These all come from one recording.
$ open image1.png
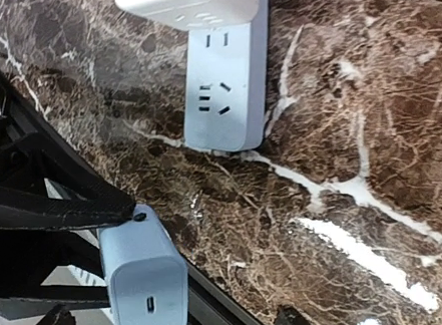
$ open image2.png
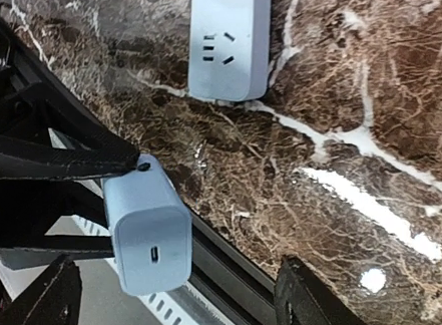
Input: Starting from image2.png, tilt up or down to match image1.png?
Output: Up
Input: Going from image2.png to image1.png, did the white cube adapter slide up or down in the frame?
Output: Down
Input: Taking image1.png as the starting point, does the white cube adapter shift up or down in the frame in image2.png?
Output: Up
